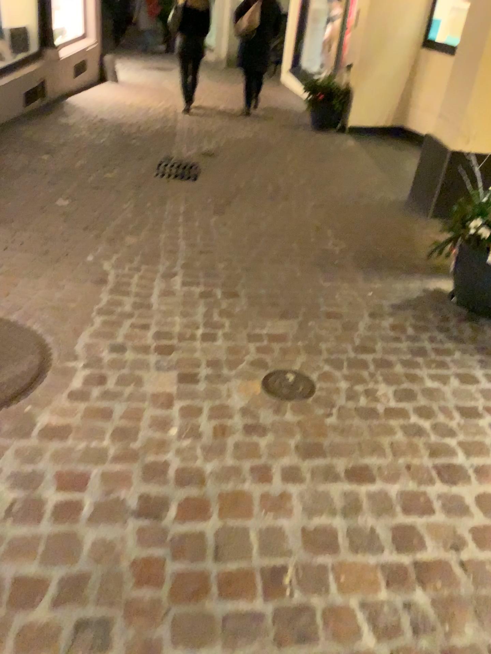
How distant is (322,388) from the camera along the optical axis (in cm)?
205

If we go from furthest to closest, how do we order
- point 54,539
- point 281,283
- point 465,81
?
point 465,81
point 281,283
point 54,539

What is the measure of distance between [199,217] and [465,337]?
193cm

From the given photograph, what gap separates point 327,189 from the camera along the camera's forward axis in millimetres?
4488

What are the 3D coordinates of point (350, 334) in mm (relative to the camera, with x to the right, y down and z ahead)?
(474, 66, 2422)

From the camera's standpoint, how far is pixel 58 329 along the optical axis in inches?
88.3

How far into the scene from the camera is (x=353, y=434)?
182 cm

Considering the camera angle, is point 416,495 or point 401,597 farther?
point 416,495

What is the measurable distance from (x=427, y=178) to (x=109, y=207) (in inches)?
89.5

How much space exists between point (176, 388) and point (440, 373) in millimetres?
1057

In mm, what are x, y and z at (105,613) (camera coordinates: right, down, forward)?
(-316, 663, 1221)

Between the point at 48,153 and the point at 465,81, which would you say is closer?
the point at 465,81

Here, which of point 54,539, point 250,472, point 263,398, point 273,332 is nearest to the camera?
point 54,539

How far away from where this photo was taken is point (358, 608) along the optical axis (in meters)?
1.27

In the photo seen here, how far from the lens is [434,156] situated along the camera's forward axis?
12.7ft

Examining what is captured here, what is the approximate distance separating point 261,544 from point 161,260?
186 centimetres

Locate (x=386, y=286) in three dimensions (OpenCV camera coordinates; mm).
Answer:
(759, -181, 2895)

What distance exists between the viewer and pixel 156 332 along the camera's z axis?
231cm

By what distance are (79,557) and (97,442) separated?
0.42 metres

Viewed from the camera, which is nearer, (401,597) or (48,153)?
(401,597)

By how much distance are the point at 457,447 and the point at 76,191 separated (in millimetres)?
3104

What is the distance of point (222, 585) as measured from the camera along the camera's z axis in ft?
4.27

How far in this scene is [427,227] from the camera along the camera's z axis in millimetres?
3838
